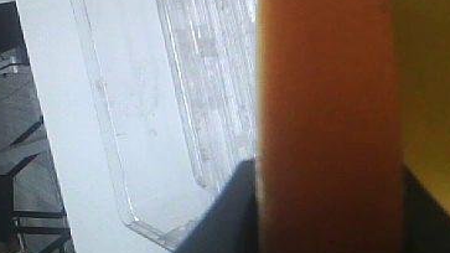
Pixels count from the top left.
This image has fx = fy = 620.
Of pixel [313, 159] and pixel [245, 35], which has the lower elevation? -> pixel [245, 35]
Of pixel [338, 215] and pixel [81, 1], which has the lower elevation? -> pixel [81, 1]
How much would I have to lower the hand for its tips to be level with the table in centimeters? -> about 10.3 cm
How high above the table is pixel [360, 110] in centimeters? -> about 11.5 cm
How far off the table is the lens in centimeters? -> about 16.9 cm
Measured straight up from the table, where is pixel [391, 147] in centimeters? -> about 11.2 cm
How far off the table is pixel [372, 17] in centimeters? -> about 10.9 cm
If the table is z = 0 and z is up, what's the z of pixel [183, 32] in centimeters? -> about 0.0 cm
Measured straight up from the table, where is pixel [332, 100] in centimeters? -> about 11.8 cm
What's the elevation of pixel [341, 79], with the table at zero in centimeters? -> about 11.6 cm
